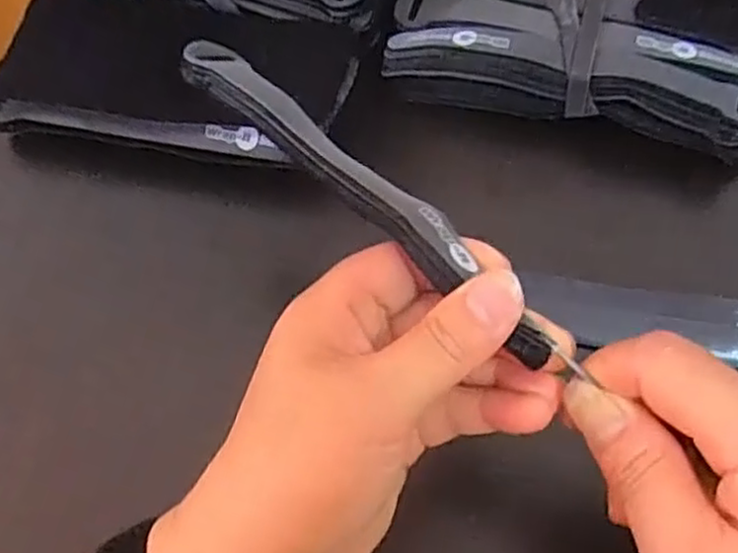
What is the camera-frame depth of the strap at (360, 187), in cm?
27.3
